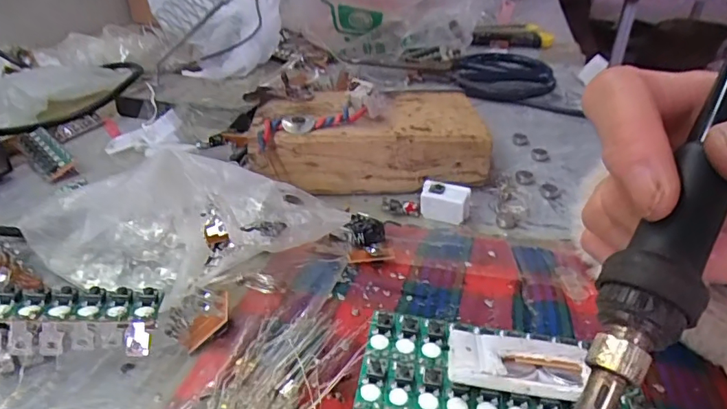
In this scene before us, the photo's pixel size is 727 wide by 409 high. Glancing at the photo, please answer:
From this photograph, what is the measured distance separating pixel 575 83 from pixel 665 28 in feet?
6.18

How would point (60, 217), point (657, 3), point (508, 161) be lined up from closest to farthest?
point (60, 217) < point (508, 161) < point (657, 3)

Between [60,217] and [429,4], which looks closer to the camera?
[60,217]

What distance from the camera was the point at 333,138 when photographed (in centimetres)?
29.0

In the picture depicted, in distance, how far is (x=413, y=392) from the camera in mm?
168

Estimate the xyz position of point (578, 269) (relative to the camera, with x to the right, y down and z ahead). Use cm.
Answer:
(10.5, 3.2, 24.6)

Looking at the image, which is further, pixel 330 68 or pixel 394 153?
pixel 330 68

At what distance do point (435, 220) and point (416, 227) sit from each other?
0.02 meters

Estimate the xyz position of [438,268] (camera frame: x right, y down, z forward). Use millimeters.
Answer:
(36, 31, 244)

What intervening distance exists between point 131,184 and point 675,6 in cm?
175.7

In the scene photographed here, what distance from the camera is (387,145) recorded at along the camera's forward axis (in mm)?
297

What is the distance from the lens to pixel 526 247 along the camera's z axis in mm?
264

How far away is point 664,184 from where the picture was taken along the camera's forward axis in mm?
124

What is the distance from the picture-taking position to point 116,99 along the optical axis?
0.40 meters

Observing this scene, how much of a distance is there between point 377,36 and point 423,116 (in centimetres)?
24.5

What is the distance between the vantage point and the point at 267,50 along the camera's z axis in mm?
512

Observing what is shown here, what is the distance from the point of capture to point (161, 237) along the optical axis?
0.26 m

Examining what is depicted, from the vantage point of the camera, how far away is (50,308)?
0.18 meters

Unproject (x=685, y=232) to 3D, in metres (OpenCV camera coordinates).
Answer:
(0.081, 0.007, 0.127)

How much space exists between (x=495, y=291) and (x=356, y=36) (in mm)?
356

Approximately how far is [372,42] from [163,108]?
0.784 feet

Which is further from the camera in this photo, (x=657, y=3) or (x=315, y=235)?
(x=657, y=3)

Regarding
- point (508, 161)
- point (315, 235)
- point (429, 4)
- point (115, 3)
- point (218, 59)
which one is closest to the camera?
point (315, 235)
